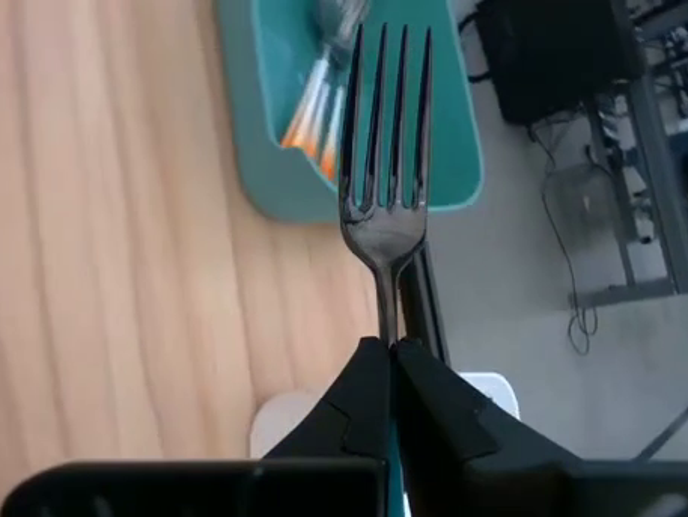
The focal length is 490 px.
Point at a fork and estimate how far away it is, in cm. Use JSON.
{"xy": [384, 225], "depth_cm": 11.3}
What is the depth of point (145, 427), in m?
0.223
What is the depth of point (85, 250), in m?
0.220
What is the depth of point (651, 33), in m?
2.189
